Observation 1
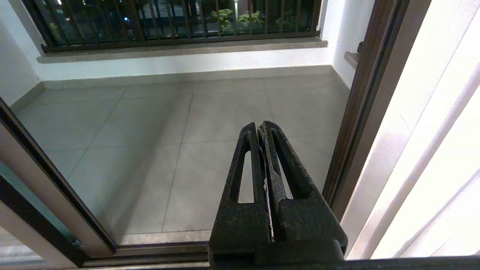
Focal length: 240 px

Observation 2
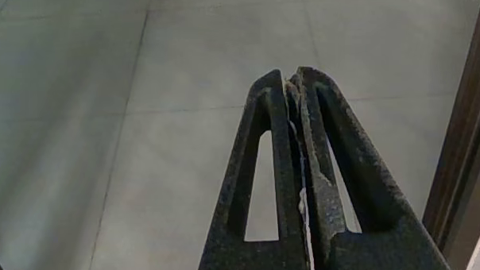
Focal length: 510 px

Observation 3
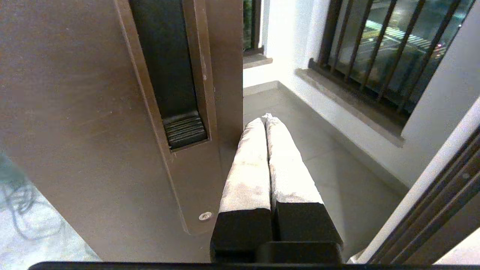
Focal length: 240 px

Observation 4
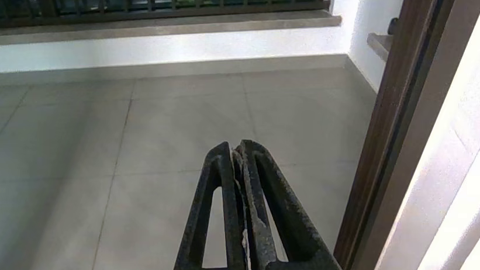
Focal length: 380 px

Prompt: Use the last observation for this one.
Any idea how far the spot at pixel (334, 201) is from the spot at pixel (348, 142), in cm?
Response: 29.2

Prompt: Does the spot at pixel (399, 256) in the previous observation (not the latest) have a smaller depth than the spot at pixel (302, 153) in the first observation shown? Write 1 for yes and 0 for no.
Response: 1

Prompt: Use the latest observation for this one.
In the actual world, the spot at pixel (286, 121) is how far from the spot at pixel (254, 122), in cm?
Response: 12.5

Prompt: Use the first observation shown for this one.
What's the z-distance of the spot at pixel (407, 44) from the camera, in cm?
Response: 47.7

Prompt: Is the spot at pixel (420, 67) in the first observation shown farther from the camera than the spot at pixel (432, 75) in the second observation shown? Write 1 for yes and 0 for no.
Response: 0

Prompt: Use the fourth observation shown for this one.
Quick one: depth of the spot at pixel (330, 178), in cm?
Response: 130.3

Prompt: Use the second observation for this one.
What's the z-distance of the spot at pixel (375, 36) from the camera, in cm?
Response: 146.6

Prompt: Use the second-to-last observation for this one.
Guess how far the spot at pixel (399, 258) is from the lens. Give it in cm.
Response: 81.6

